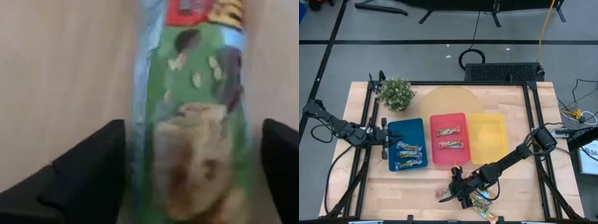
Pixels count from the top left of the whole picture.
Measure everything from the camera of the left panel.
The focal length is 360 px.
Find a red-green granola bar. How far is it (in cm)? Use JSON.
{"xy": [190, 82], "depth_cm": 9.2}
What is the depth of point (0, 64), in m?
0.103
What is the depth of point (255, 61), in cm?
10.5
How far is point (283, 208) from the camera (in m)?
0.091
